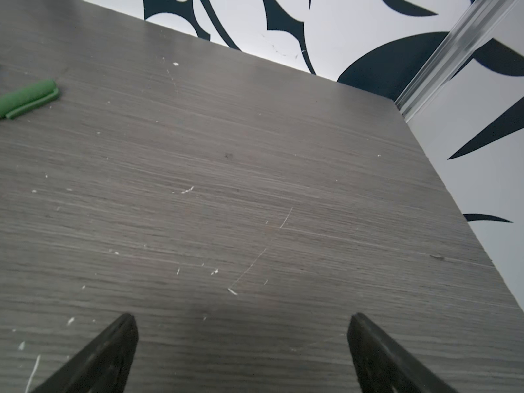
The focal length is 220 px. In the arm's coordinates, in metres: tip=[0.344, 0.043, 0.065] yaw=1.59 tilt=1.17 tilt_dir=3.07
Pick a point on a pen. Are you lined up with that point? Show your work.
Pen: at (21, 101)
Where the gripper would land, going straight down: (223, 346)
Error right in the picture ≈ -0.193 m
Error up in the picture ≈ 0.169 m
Picture right, in the arm's axes = (cos(yaw), sin(yaw)) = (cos(1.59), sin(1.59)) = (-0.019, 1.000)
Picture up, in the arm's axes = (-sin(yaw), cos(yaw)) = (-1.000, -0.019)
Move = error right · picture right + error up · picture up = -0.193 · (-0.019, 1.000) + 0.169 · (-1.000, -0.019) = (-0.165, -0.196) m
Target = tip + move = (0.344, 0.043) + (-0.165, -0.196) = (0.179, -0.153) m
Length of the move = √((-0.165)² + (-0.196)²) = 0.256 m
Lined up (within 0.02 m)? 0.256 ≥ 0.02, so no
